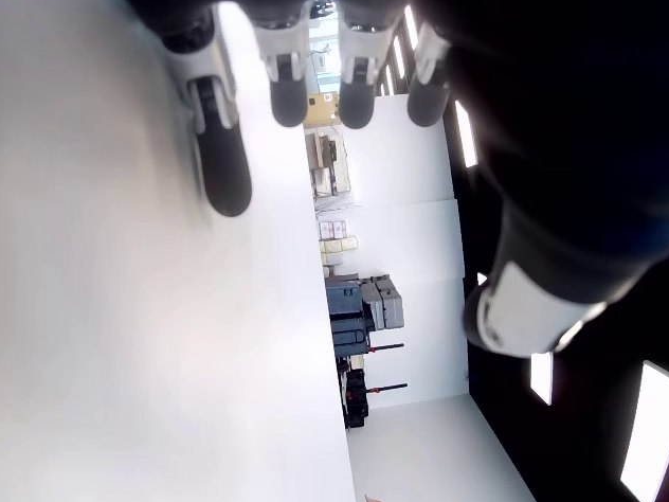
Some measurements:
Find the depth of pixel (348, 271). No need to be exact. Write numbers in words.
Four hundred sixty-seven centimetres.
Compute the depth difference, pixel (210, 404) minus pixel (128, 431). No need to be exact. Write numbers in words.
Five centimetres.
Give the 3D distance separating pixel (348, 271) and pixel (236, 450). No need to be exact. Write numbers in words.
Four hundred fifty-four centimetres.
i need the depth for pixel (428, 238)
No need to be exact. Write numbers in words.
Four hundred forty-three centimetres.
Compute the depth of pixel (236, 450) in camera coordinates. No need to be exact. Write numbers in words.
Thirteen centimetres.
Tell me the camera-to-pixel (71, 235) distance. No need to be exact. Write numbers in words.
Six centimetres.
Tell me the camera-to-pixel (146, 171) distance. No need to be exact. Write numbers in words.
Nine centimetres.
